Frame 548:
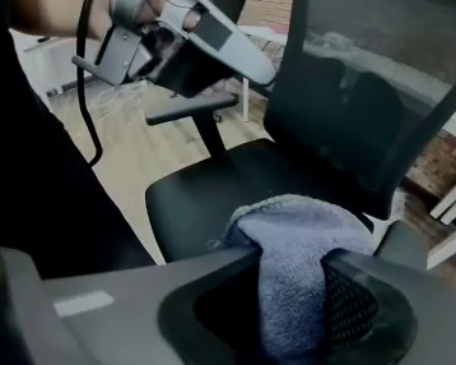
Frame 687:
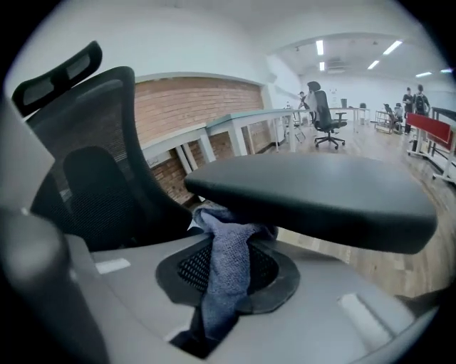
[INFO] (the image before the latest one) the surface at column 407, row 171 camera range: 0.276 meters
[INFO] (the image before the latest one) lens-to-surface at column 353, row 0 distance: 0.246 meters
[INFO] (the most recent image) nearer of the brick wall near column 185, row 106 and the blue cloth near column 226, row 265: The blue cloth
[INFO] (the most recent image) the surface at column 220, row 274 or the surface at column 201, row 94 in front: The surface at column 220, row 274
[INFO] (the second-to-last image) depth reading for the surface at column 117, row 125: 1.639 meters
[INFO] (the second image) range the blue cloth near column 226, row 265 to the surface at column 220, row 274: 0.013 meters
